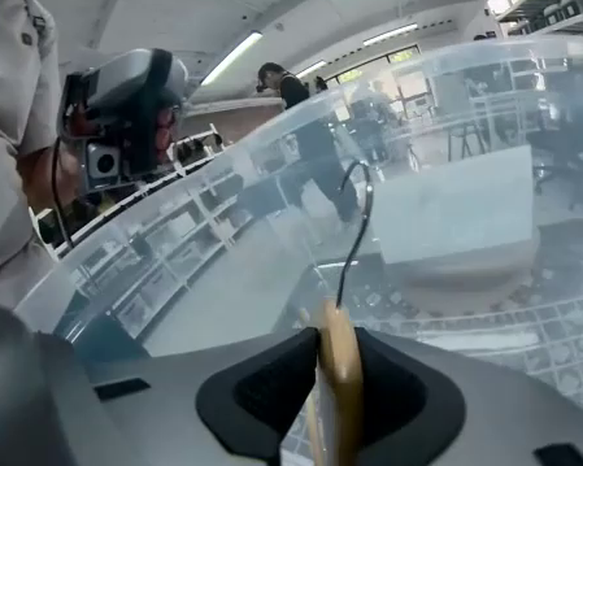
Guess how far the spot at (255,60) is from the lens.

3.15 meters

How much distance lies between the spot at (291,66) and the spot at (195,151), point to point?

2.94 meters

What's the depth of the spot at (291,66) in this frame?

3.77 meters

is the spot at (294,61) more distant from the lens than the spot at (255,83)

No

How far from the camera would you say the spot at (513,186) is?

0.10 meters

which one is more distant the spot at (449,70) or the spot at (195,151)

The spot at (195,151)

